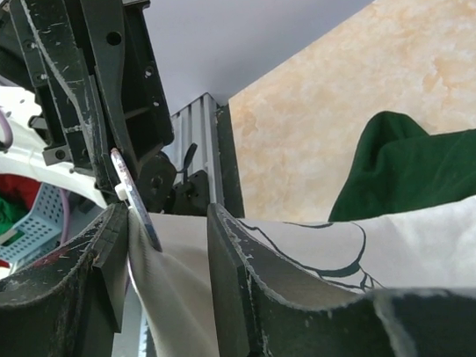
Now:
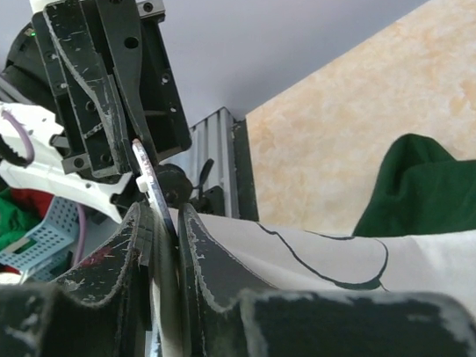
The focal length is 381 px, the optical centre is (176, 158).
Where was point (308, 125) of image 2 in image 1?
[289, 107]
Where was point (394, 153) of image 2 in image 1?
[370, 131]
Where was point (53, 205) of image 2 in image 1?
[39, 196]
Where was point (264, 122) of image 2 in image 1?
[247, 106]
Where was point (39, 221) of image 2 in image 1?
[25, 212]
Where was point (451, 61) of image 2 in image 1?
[425, 39]
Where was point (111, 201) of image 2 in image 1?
[97, 187]
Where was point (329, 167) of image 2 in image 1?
[310, 147]
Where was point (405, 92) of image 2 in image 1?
[381, 71]
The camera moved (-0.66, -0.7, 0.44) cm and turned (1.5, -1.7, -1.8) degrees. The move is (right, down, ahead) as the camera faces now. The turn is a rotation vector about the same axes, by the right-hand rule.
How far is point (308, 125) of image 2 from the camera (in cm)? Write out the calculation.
In image 1: (289, 107)
Lens distortion: small
With the camera's turn undone = (289, 107) rotated by (-1.5, 1.7, 1.8) degrees = (302, 120)
Disparity in x = 302 - 308 = -6 px, too small to triangulate
Depth by eye ≈ 54.0 cm
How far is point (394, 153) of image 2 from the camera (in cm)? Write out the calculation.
In image 1: (370, 131)
Lens distortion: small
With the camera's turn undone = (370, 131) rotated by (-1.5, 1.7, 1.8) degrees = (385, 147)
Disparity in x = 385 - 394 = -9 px, too small to triangulate
Depth by eye ≈ 37.2 cm
